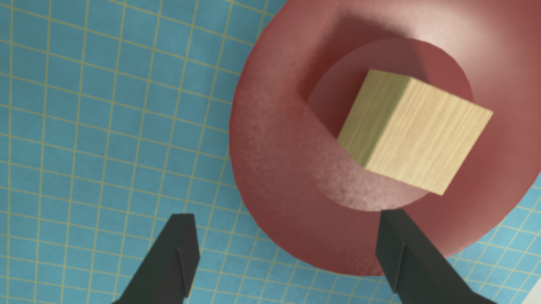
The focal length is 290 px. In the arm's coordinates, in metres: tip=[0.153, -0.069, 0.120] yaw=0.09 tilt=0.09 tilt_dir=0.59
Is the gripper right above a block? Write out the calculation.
Block: at (411, 130)
Where the gripper would land: (270, 157)
Offset right in the image ≈ 0.067 m
Offset up in the image ≈ 0.026 m
Image right, in the arm's axes = (cos(yaw), sin(yaw)) = (cos(0.09), sin(0.09)) = (0.996, 0.090)
Image up, in the arm's axes = (-sin(yaw), cos(yaw)) = (-0.090, 0.996)
Move = offset right * image right + offset up * image up = 0.067 * (0.996, 0.090) + 0.026 * (-0.090, 0.996) = (0.064, 0.032) m
Target = tip + move = (0.153, -0.069) + (0.064, 0.032) = (0.217, -0.037) m
Length of the move = sqrt(0.064^2 + 0.032^2) = 0.072 m
Lined up (within 0.02 m)? 0.072 >= 0.02, so no
